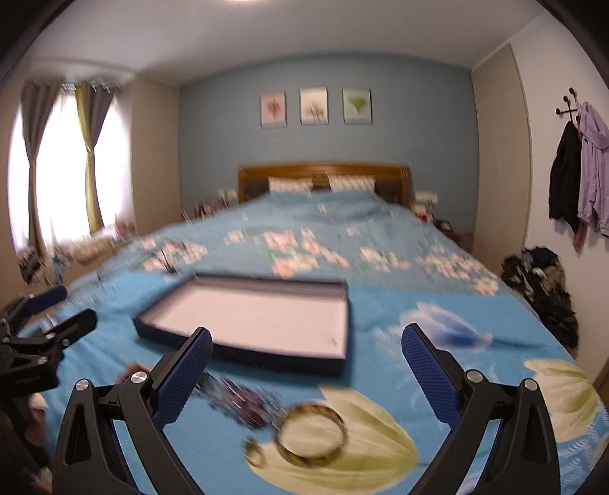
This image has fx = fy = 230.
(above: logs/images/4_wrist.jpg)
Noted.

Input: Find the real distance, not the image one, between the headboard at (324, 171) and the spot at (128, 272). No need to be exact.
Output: 205 cm.
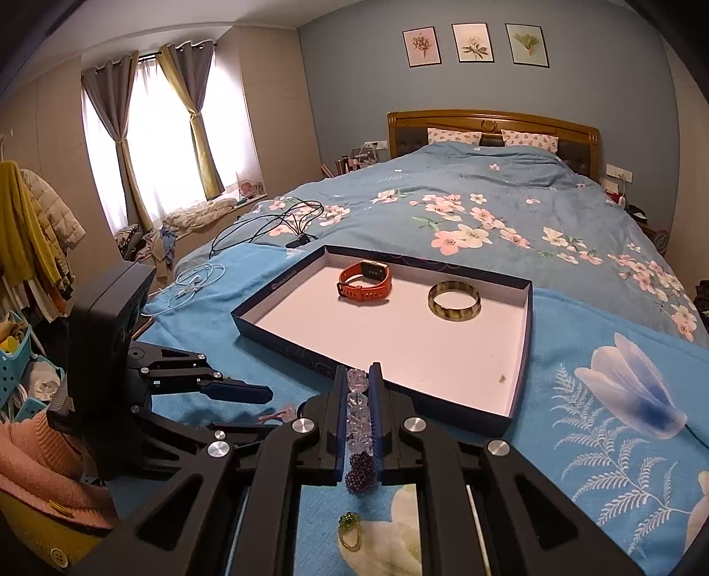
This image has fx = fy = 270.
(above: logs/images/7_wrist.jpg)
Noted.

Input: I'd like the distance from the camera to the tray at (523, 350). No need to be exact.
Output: 21 cm.
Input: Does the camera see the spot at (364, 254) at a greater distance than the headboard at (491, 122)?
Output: No.
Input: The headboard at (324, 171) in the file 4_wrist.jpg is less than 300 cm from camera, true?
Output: Yes.
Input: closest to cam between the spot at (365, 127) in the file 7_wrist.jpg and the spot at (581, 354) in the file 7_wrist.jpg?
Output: The spot at (581, 354) in the file 7_wrist.jpg.
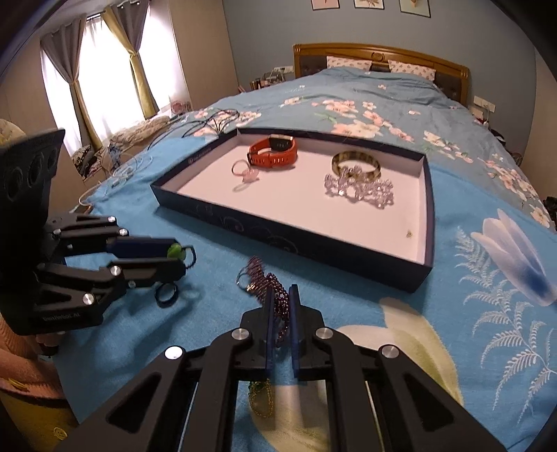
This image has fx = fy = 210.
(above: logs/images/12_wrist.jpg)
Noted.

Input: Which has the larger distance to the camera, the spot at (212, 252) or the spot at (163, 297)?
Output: The spot at (212, 252).
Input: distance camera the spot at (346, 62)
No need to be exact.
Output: 136 cm.
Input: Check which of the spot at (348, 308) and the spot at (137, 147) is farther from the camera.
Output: The spot at (137, 147).
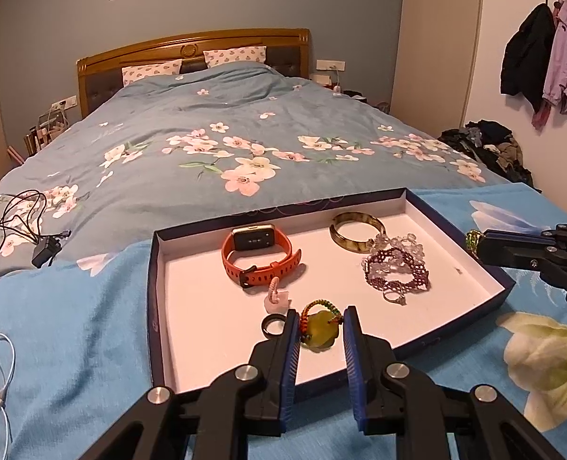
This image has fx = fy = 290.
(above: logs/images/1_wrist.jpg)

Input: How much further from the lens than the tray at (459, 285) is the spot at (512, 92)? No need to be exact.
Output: 89 cm.
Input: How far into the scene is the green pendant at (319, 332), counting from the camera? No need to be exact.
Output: 12 cm.
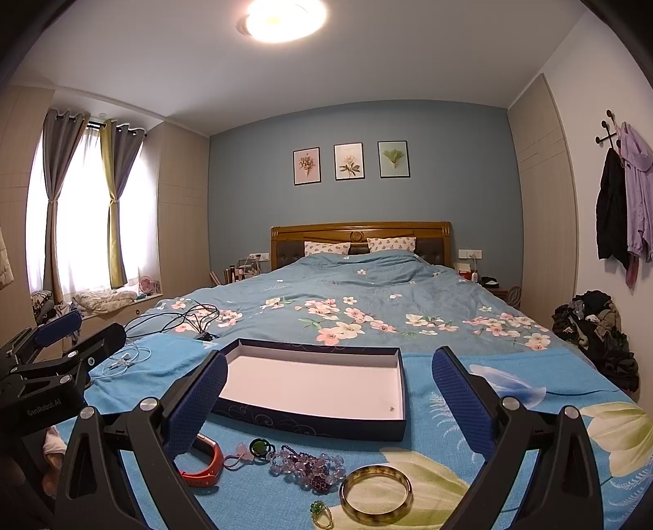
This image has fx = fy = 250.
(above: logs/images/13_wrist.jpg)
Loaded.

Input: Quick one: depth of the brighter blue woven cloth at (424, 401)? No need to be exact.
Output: 27 cm.
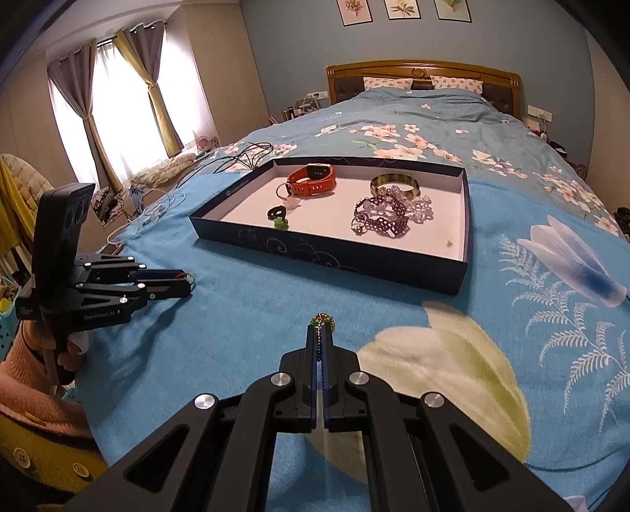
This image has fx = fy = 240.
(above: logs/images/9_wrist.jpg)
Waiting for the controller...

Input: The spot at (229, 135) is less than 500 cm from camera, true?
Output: Yes.
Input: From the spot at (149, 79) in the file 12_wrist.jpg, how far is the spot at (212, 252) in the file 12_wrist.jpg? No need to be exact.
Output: 273 cm.
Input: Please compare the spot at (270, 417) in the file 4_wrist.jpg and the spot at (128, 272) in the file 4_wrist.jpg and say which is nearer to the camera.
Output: The spot at (270, 417) in the file 4_wrist.jpg.
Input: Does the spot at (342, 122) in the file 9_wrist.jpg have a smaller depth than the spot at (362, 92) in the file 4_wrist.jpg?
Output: Yes.
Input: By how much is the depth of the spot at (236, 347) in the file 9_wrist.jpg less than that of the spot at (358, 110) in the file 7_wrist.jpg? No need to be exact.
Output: 199 cm.
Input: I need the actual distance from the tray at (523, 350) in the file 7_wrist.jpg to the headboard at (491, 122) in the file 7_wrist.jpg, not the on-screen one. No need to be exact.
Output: 214 cm.
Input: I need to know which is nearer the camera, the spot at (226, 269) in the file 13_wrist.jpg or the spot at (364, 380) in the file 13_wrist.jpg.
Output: The spot at (364, 380) in the file 13_wrist.jpg.
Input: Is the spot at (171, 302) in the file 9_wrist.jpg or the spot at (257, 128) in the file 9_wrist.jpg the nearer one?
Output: The spot at (171, 302) in the file 9_wrist.jpg.
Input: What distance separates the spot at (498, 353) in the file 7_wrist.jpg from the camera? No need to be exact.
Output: 23 cm.
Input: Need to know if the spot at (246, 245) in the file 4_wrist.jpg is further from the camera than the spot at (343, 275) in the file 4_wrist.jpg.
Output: Yes.
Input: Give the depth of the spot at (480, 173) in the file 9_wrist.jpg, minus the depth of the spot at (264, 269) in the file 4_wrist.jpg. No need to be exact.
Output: -21 cm.
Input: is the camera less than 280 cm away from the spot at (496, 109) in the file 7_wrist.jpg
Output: Yes.
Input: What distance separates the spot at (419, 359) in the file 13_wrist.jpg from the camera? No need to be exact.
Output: 38 cm.
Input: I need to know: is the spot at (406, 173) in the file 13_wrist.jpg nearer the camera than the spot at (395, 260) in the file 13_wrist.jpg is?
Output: No.
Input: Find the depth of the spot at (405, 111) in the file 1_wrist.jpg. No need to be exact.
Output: 226 cm.
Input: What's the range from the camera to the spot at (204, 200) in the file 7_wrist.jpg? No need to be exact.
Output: 215 cm.
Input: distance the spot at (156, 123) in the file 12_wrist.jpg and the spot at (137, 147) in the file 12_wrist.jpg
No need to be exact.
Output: 35 cm.
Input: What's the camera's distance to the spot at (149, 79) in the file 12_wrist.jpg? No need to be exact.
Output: 157 cm.
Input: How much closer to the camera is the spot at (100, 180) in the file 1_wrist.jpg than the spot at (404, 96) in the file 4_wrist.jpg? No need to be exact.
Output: 120 cm.
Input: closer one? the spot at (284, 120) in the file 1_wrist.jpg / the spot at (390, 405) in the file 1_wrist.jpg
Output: The spot at (390, 405) in the file 1_wrist.jpg.
